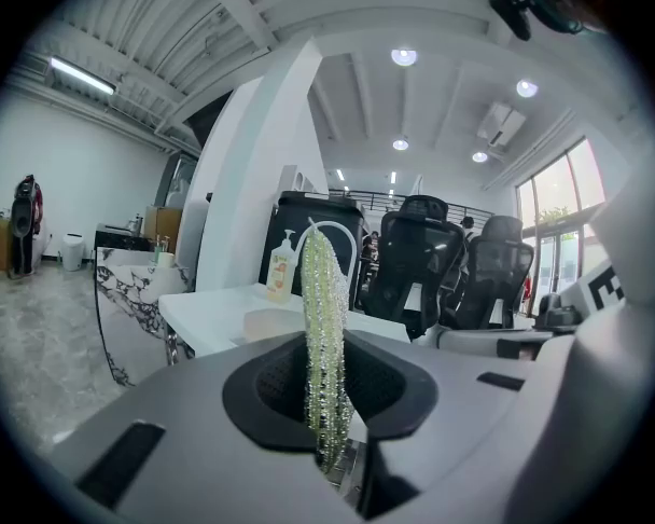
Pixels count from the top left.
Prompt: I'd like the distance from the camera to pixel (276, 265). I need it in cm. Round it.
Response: 64 cm

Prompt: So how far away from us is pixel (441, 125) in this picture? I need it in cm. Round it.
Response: 337 cm

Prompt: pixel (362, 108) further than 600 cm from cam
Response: nope

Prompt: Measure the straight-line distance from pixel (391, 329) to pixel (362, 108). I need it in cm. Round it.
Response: 578 cm

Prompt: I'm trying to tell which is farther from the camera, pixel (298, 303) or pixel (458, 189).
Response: pixel (458, 189)

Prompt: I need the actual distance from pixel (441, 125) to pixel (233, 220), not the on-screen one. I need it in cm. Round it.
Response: 615 cm

